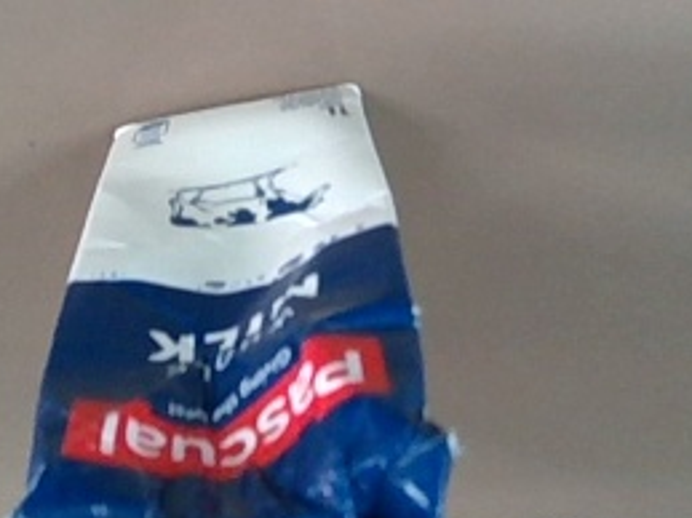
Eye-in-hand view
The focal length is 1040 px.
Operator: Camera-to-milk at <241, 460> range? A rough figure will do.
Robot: 151mm
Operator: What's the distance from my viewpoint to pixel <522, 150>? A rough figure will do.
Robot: 313mm
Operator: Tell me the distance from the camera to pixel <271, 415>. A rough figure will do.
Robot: 158mm
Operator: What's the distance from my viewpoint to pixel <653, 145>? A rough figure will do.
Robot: 316mm
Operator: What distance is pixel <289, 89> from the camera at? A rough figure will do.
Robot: 300mm
